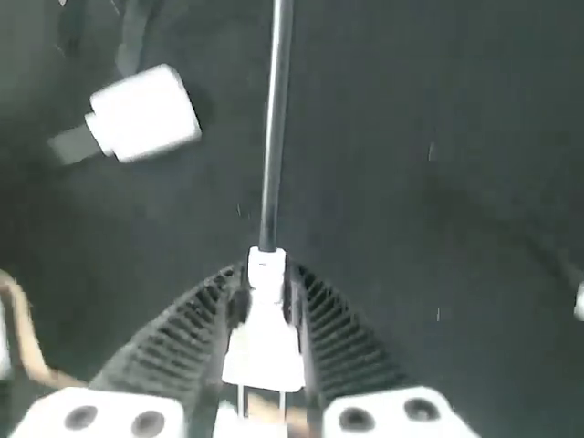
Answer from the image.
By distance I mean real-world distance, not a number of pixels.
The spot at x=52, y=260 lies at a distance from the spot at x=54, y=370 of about 76 mm.
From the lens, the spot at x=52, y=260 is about 261 mm away.
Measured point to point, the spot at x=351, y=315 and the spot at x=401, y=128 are 170 mm apart.
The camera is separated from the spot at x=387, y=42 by 237 mm.
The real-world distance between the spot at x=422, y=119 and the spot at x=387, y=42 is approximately 49 mm.
